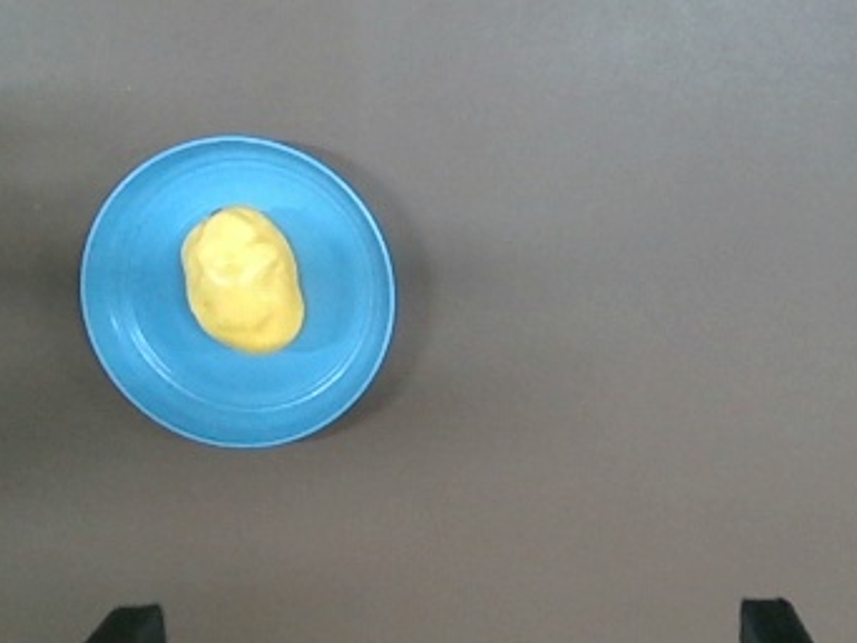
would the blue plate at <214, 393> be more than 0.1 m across yes
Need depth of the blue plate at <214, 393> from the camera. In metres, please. about 0.63 m
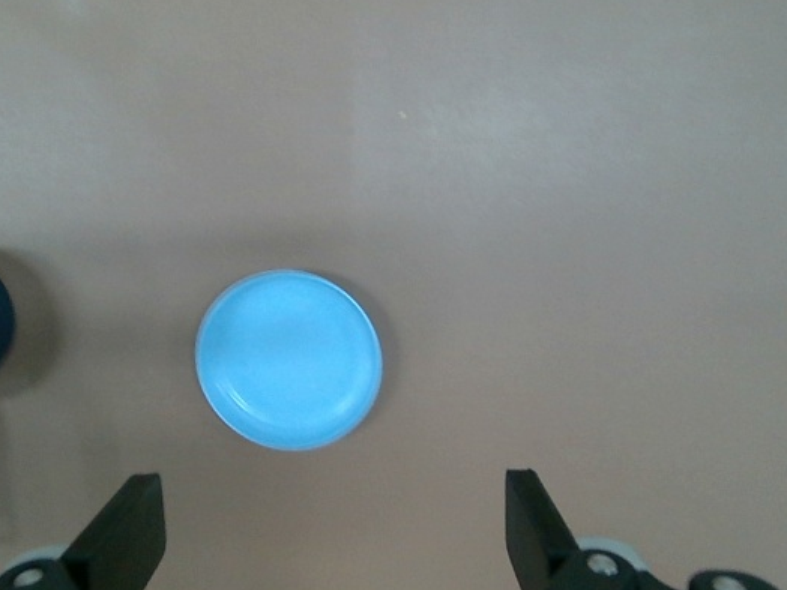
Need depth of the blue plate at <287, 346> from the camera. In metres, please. about 0.63 m
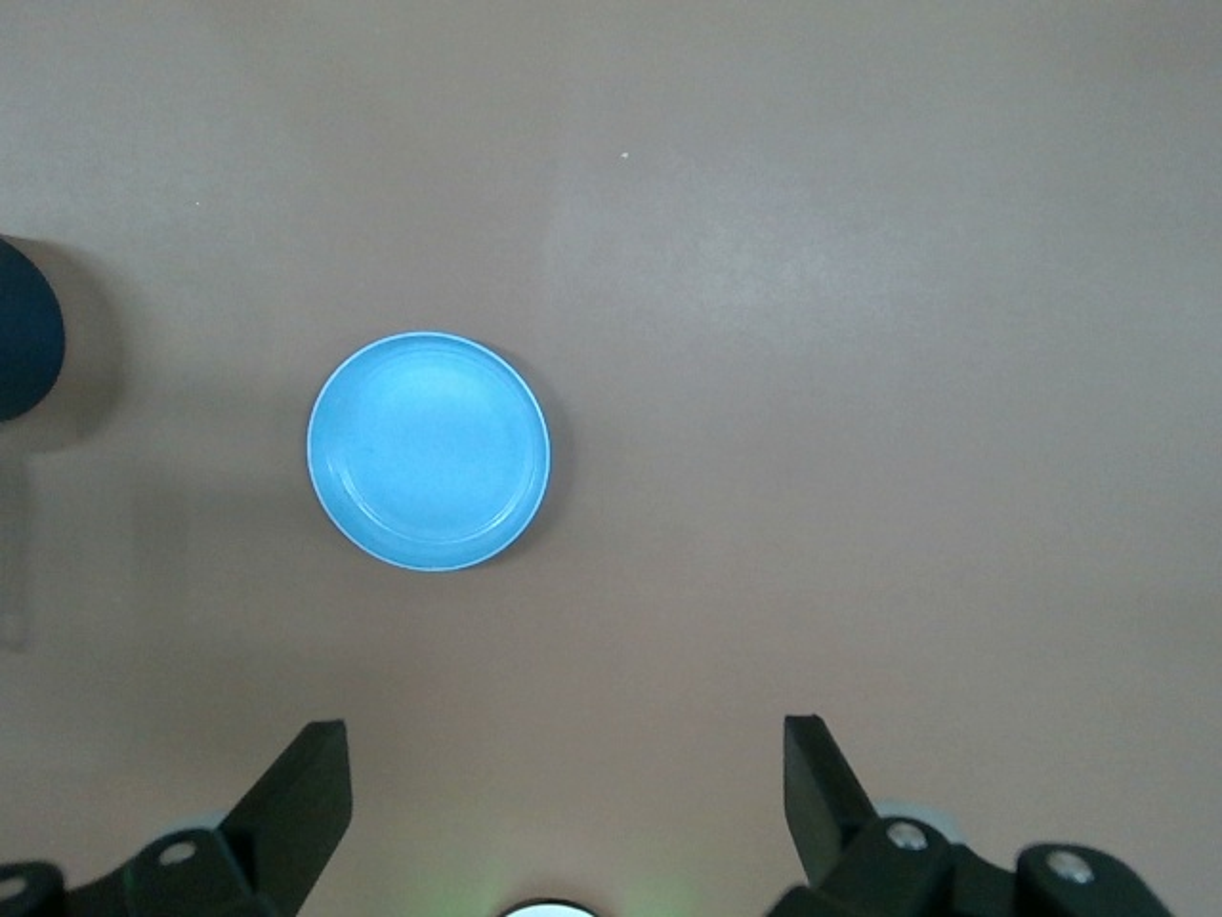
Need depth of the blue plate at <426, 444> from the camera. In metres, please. about 0.61 m
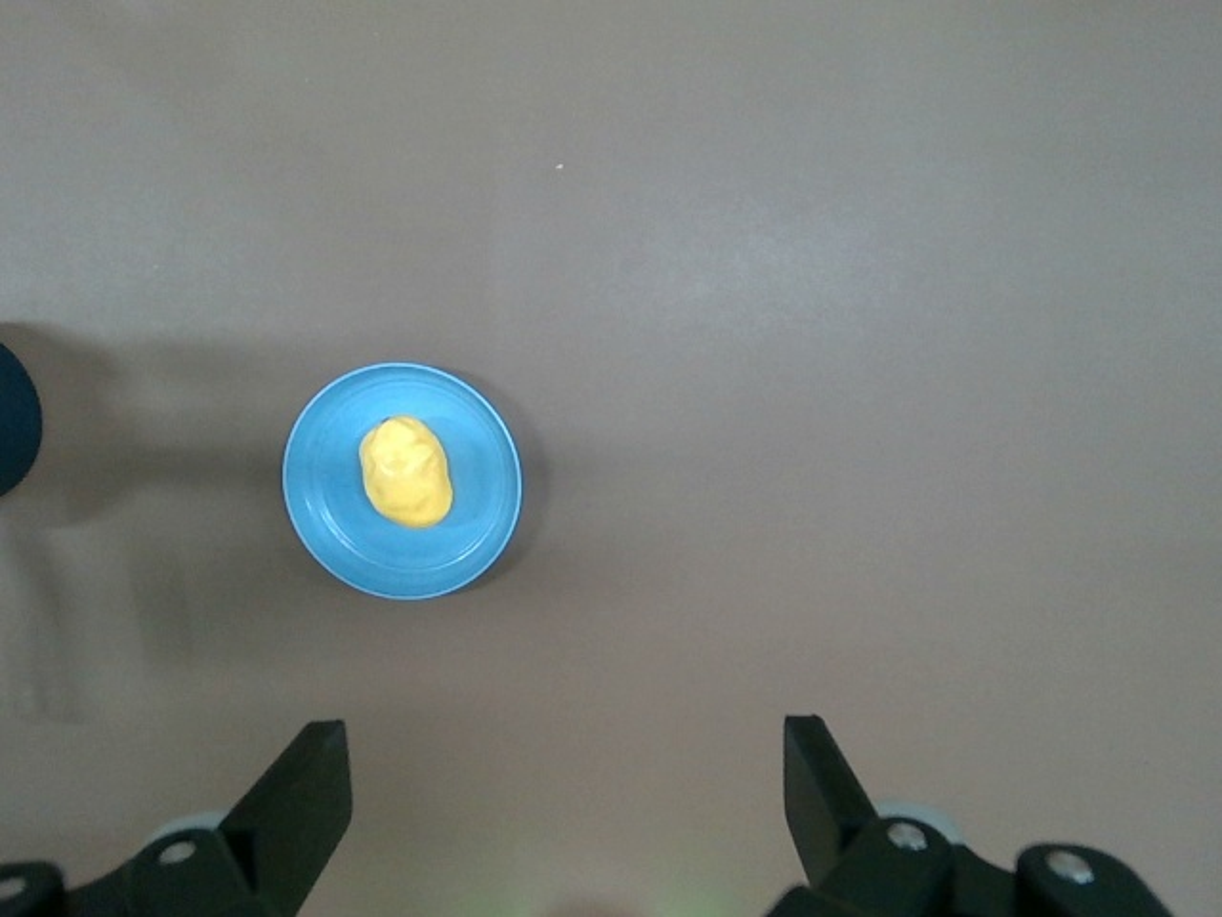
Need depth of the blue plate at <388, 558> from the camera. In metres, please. about 0.63 m
